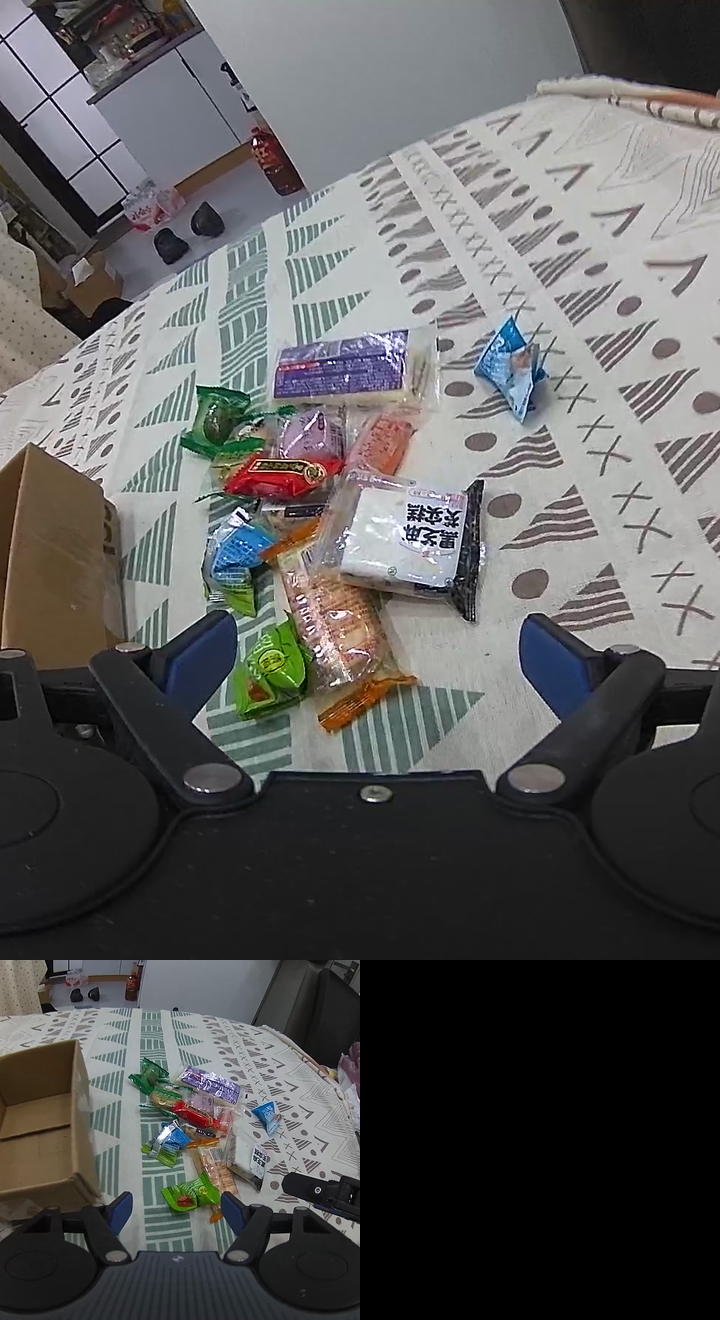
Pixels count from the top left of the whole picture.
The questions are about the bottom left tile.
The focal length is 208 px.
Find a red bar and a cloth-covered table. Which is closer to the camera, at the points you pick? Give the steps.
Red bar: at (193, 1112), depth ≈ 28.4 cm
Cloth-covered table: at (277, 1071), depth ≈ 45.5 cm
Depths: 28.4 < 45.5
Closer to the camera: red bar
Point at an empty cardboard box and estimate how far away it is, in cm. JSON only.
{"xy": [27, 1132], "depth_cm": 23.1}
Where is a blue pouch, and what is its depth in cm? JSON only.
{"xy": [266, 1115], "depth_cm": 33.4}
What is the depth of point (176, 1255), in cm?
6.0
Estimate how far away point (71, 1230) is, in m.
0.082
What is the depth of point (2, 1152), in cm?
21.4
